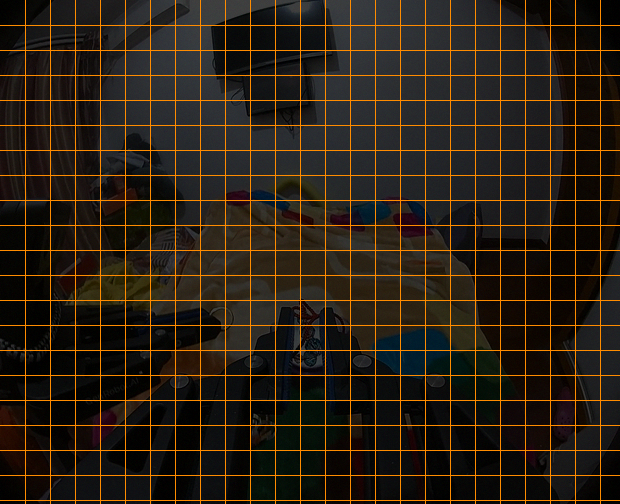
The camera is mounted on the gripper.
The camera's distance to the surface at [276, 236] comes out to 66.7 cm.
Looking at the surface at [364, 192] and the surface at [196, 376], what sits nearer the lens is the surface at [196, 376].
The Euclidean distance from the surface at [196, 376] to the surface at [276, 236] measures 47.3 cm.
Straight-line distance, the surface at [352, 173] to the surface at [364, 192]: 14.1 cm.
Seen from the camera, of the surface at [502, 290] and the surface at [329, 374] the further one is the surface at [502, 290].
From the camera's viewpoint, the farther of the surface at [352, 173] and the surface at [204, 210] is the surface at [204, 210].
